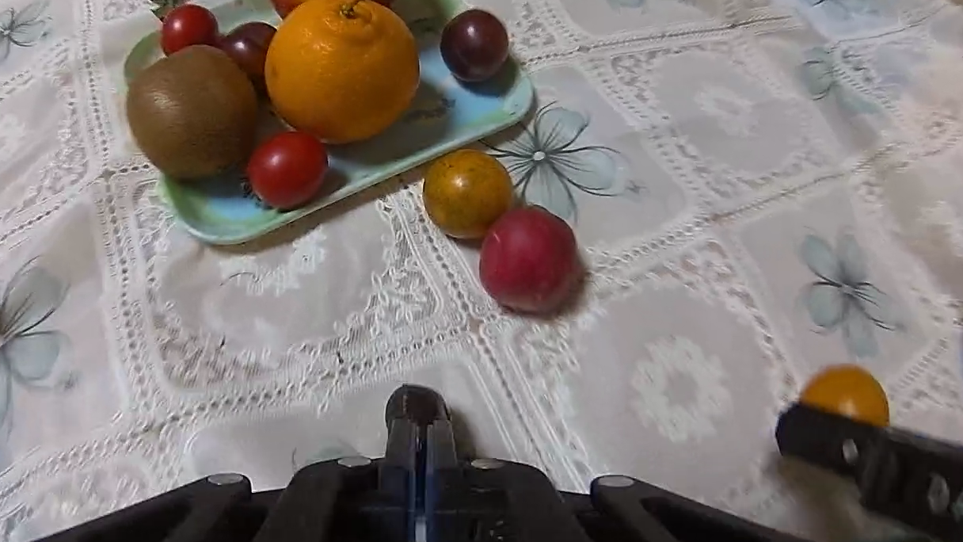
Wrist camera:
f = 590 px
[request] the plum how wide
Measure in cm.
[reply] Approximately 4.1 centimetres.
[request] What is the depth value of the plum (cm)?
[reply] Approximately 22.3 centimetres.
